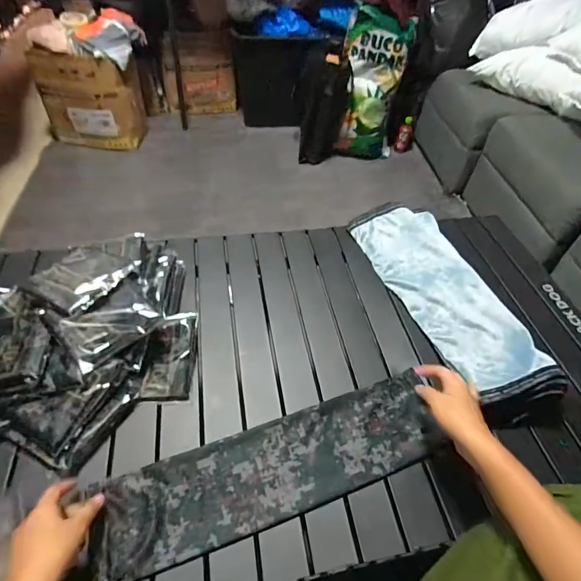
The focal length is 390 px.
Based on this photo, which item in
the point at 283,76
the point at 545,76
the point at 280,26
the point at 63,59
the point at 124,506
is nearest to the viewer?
the point at 124,506

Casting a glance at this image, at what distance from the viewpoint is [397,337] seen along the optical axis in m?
0.662

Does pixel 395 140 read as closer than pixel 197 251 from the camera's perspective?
No

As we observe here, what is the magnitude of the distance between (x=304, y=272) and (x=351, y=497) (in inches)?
15.71

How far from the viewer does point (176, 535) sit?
457 mm

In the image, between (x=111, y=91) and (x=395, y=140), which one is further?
(x=395, y=140)

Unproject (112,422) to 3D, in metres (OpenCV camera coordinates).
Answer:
(-0.243, 0.181, 0.534)

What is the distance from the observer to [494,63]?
4.772 feet

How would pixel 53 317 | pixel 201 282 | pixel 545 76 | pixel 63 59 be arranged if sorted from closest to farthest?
pixel 53 317, pixel 201 282, pixel 545 76, pixel 63 59

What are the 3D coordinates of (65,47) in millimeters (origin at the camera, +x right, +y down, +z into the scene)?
(-892, -962, 1541)

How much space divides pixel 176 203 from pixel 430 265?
1455 mm

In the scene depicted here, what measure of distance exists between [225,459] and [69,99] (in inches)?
70.26

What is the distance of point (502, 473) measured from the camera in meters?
0.372

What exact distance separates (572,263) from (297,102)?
149.4 cm

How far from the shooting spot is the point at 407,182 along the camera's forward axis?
1.817m

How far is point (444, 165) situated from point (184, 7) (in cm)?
134.2

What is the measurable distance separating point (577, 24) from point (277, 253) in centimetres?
158.4

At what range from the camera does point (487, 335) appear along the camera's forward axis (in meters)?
0.623

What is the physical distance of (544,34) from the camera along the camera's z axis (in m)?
1.515

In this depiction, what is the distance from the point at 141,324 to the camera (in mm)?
561

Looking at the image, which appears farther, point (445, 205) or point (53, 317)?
point (445, 205)

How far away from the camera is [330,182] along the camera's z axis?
1846 millimetres

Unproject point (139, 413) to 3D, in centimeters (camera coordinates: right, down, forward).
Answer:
(-21.3, 17.5, 55.2)
